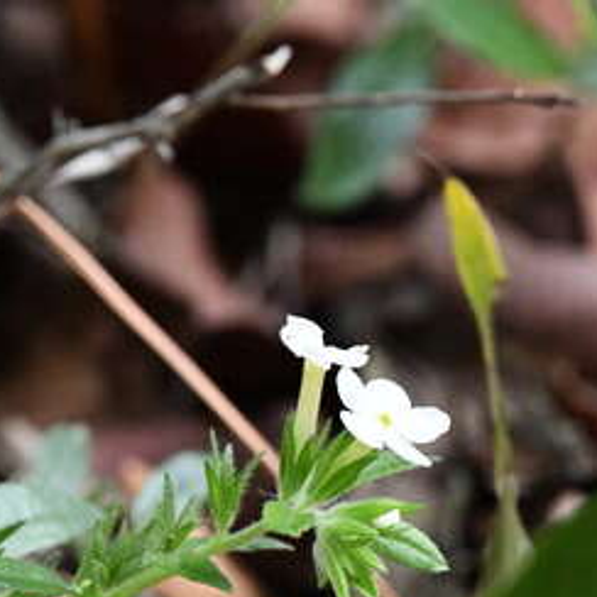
[request] From the camera's point of view, which is nearer: the flower cluster or the thin stick @ <412, 99>?
[reply] flower cluster
[request] What's the thin stick @ <412, 99>'s width? Use meters. Digits only.
[reply] 0.002
[request] distance from the thin stick @ <412, 99> to the flower cluster @ <360, 397>? Use meters. Digits only.
[reply] 0.098
